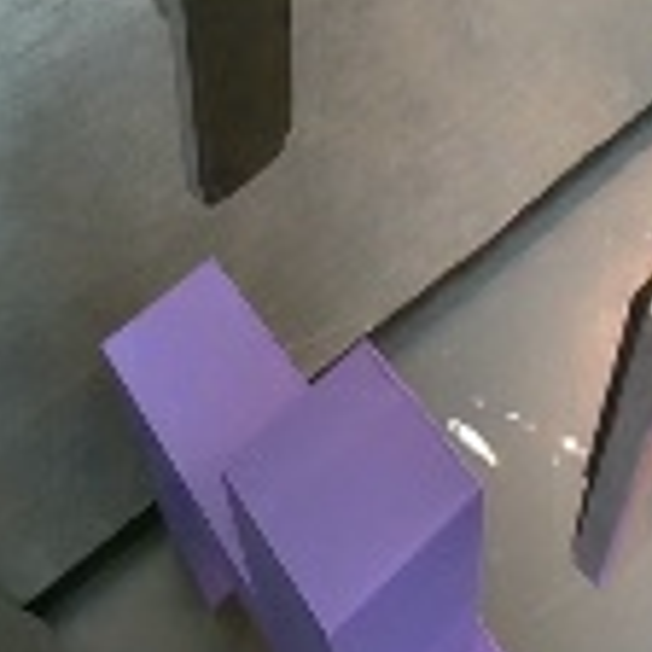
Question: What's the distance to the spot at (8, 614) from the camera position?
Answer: Around 23.1 centimetres.

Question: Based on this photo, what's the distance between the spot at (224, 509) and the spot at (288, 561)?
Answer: Around 4.8 centimetres.

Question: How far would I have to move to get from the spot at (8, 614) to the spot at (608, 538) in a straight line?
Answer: Around 16.4 centimetres.

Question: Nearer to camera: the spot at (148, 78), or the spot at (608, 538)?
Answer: The spot at (608, 538).

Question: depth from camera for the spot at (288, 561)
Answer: Around 13.6 centimetres.

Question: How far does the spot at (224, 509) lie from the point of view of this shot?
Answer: Around 18.2 centimetres.

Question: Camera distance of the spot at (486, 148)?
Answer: Around 29.4 centimetres.

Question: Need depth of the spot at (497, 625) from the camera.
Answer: Around 23.5 centimetres.

